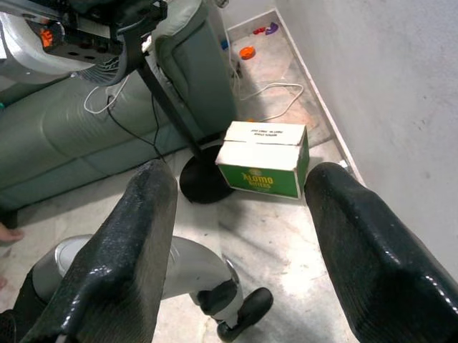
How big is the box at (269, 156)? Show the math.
True size ≈ 28.3 cm
Edge pixels: (221, 148), (308, 163)
Apparent size = √((308 − 221)² + (163 − 148)²) = 88 px
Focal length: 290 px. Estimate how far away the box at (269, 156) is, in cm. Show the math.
Depth = focal length × true size ÷ apparent size = 290 × 28.3 ÷ 88 = 93.3 cm
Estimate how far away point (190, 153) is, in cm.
118.5
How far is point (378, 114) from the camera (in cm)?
53.0
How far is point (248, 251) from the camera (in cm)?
90.3
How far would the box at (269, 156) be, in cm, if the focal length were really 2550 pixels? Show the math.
Depth = focal length × true size ÷ apparent size = 2550 × 28.3 ÷ 88 = 820.1 cm
